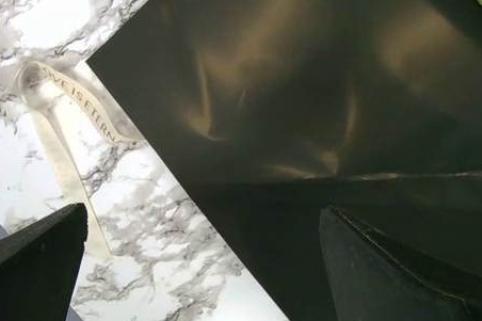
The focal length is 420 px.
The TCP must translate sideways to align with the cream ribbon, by 150mm to the left.
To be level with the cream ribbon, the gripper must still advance 185mm.
